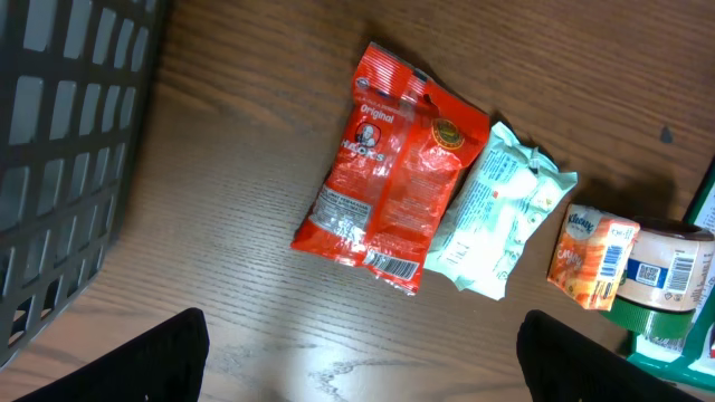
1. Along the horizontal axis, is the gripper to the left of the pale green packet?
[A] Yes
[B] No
[A] Yes
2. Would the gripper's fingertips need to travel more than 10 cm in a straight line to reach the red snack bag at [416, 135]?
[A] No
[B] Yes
[B] Yes
